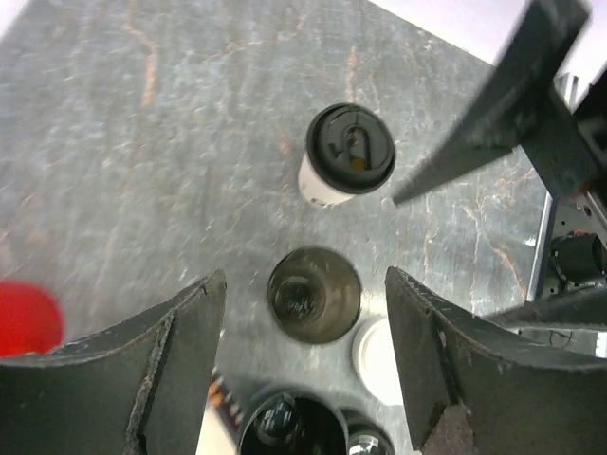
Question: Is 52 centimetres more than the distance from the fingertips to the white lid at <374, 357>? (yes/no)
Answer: Yes

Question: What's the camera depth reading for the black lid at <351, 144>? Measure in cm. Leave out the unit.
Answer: 34.1

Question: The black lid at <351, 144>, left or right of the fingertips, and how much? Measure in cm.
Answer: right: 4.1

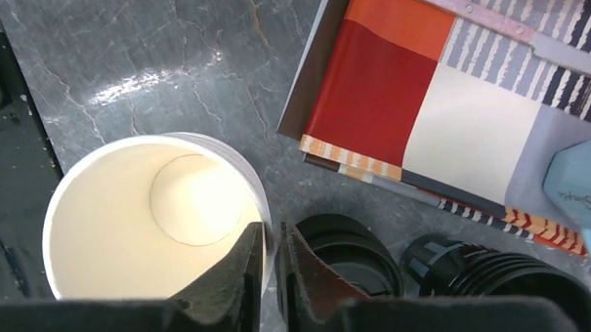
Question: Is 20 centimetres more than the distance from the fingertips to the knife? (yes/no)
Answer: No

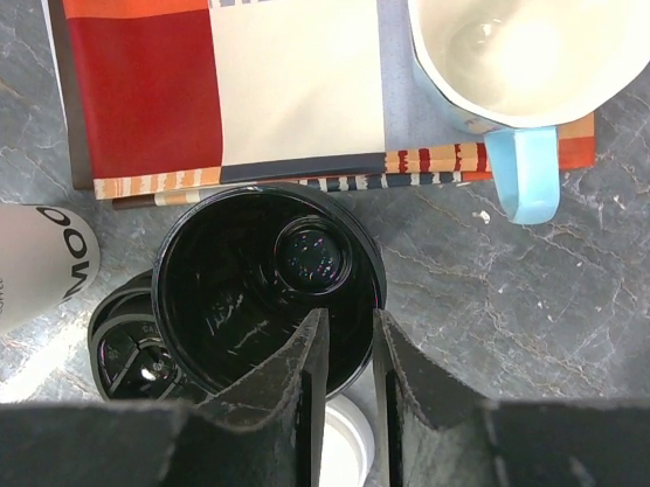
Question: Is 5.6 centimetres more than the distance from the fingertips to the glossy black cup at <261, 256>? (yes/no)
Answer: No

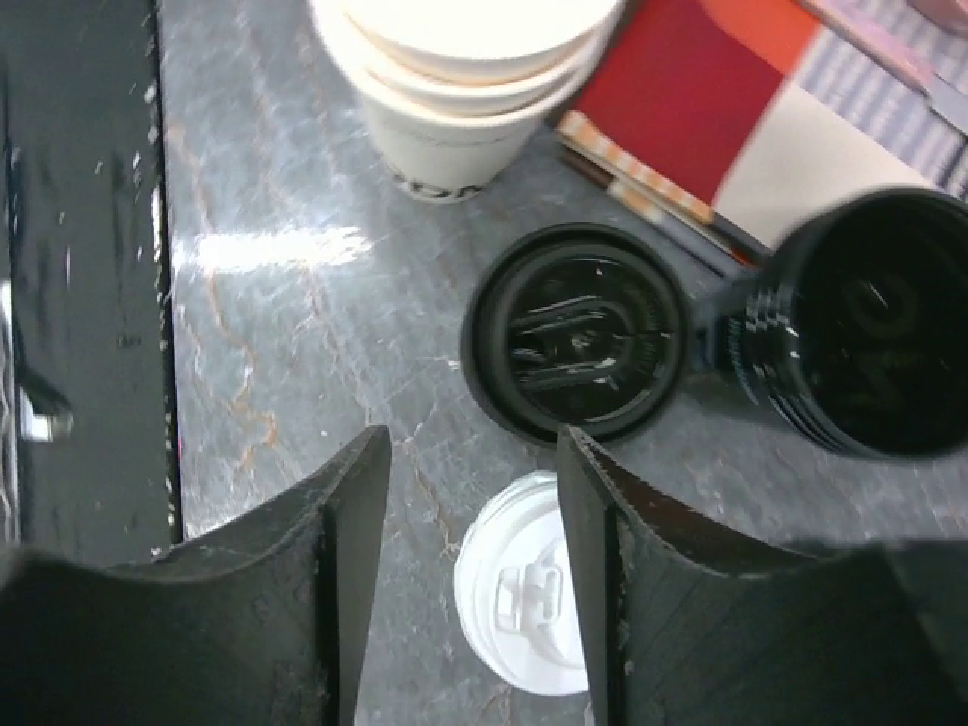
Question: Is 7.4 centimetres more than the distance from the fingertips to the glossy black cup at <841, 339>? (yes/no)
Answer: No

